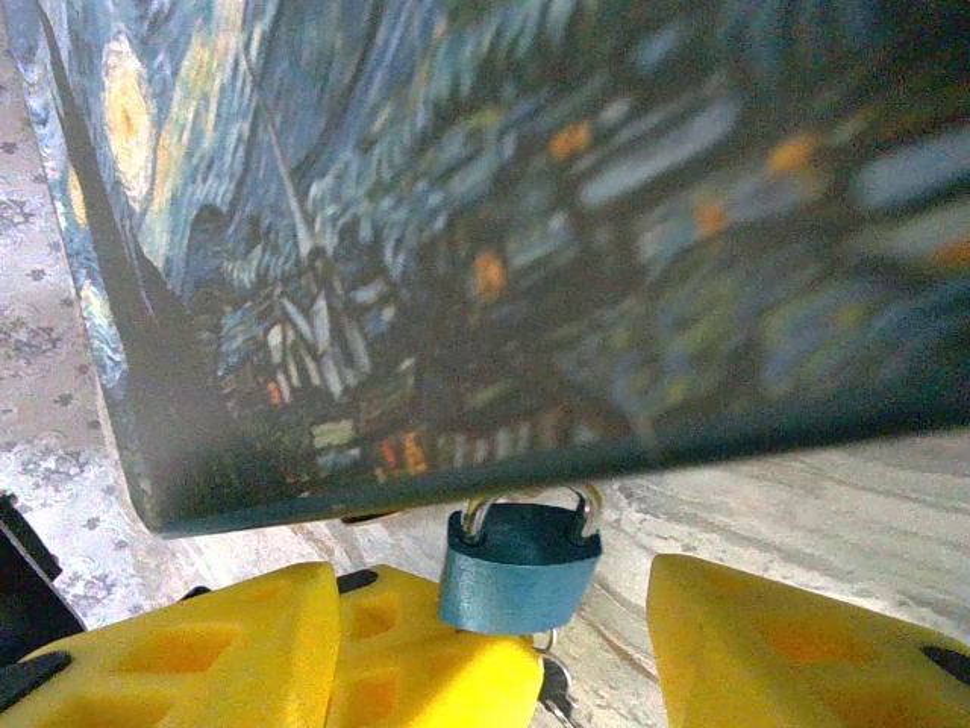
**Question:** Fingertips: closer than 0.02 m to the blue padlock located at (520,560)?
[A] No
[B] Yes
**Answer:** B

